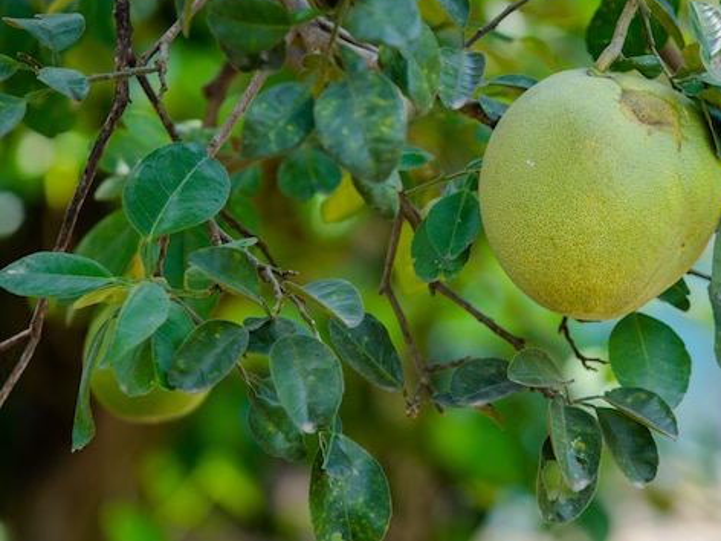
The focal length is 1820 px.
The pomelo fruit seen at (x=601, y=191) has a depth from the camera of 1.128 meters.
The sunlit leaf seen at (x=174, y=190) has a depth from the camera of 1.195 meters.
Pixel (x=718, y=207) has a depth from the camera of 1.190 meters.
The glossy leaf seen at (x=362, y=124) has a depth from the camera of 1.048 meters.
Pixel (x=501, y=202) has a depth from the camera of 1.167 meters.
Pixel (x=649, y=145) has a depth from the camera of 1.140 meters.
